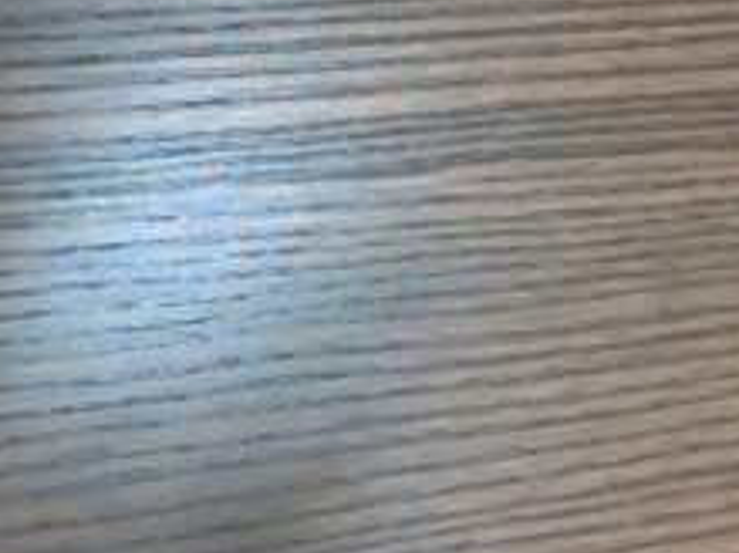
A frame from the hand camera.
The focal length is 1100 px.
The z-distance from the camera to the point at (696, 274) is 0.21 meters.
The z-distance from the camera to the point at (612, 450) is 0.21 meters.
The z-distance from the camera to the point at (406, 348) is 0.19 meters.
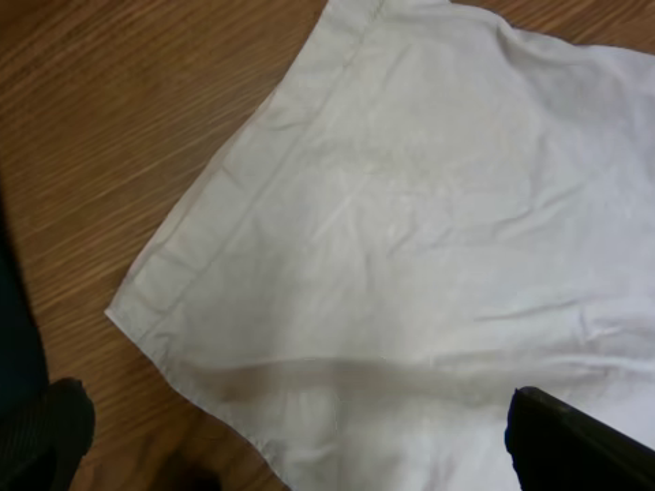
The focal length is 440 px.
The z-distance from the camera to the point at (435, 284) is 0.26 meters.
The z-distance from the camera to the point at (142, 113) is 0.25 meters.
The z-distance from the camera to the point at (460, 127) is 0.27 meters.
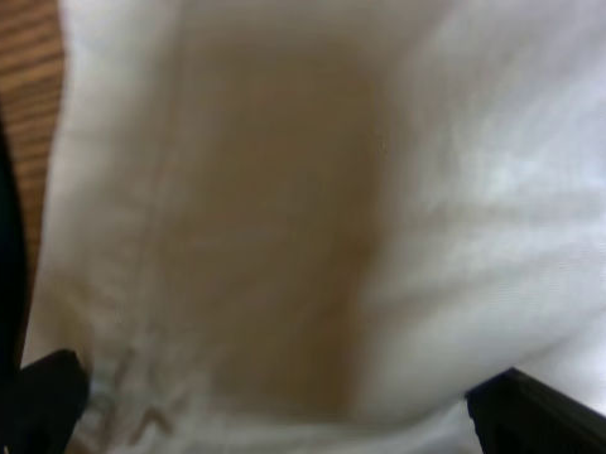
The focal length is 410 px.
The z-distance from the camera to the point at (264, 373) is 0.11 meters.
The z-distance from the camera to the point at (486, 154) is 0.09 meters.
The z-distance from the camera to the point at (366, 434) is 0.11 meters.
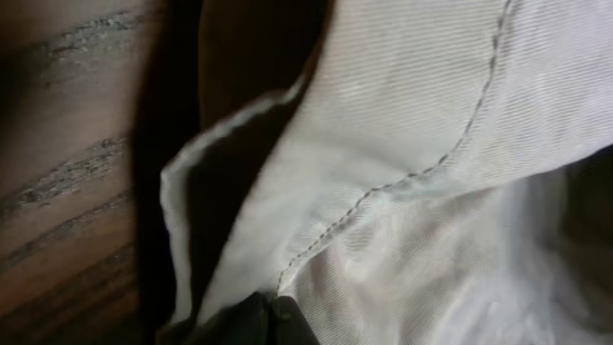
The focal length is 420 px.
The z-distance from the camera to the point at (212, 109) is 0.08 meters.
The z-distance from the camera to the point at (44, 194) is 0.06 meters.
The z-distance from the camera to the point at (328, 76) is 0.07 meters.
